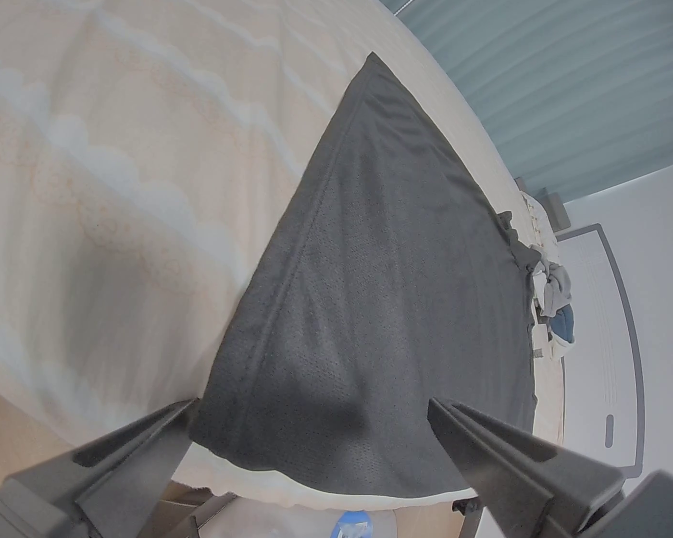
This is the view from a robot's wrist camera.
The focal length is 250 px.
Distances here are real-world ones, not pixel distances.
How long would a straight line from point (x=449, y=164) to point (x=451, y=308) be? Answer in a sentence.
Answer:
Measured in 3D, the distance from point (x=449, y=164) to point (x=451, y=308) is 21.1 cm.
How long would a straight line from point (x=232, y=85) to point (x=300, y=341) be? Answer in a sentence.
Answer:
Measured in 3D, the distance from point (x=232, y=85) to point (x=300, y=341) is 14.7 cm.
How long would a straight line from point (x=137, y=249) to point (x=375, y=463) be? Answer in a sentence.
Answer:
Measured in 3D, the distance from point (x=137, y=249) to point (x=375, y=463) is 14.9 cm.
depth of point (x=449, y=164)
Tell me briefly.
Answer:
The distance from the camera to point (x=449, y=164) is 30.9 cm.
